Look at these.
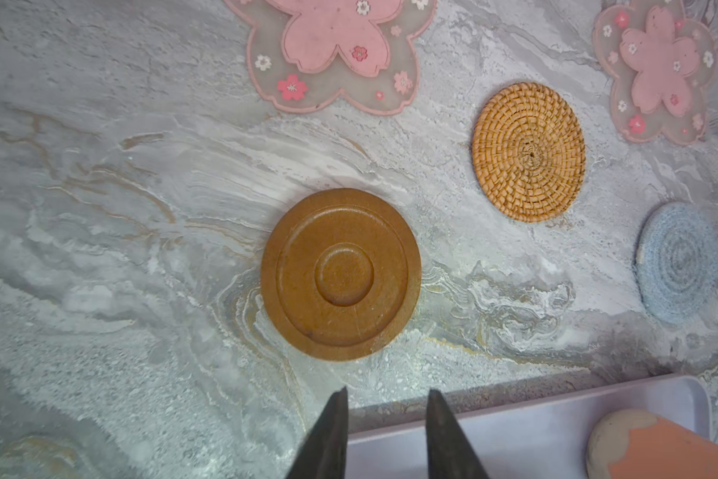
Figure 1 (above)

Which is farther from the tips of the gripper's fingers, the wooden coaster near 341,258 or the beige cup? the beige cup
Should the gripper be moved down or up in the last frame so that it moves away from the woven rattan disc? down
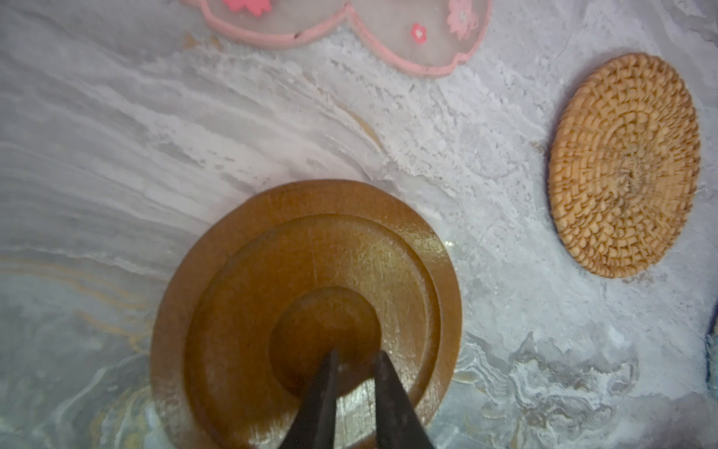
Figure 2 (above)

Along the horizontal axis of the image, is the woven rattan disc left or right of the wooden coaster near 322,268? right
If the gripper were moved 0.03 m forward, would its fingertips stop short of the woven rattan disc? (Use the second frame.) yep
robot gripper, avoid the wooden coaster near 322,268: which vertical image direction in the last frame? down
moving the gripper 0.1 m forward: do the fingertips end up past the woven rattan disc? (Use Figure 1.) nope
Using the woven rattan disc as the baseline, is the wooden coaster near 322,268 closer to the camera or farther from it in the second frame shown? closer
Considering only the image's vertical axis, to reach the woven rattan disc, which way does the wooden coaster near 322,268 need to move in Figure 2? up
